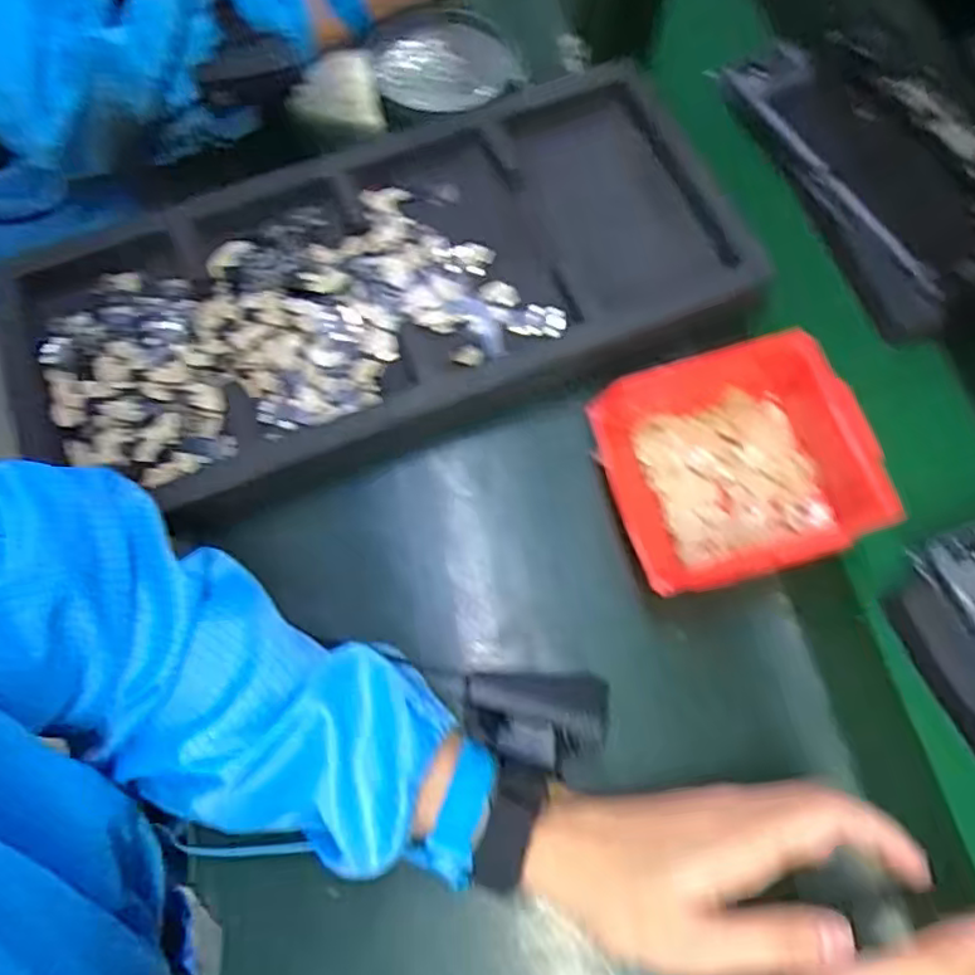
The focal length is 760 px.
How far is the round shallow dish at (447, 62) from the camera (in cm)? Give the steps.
Edges: (371, 63), (521, 63)
True span ≈ 12.6 cm
Span in the image = 521 - 371 = 150 px
Depth = focal length * true span / span in the image = 760 * 12.6 / 150 = 63.8 cm
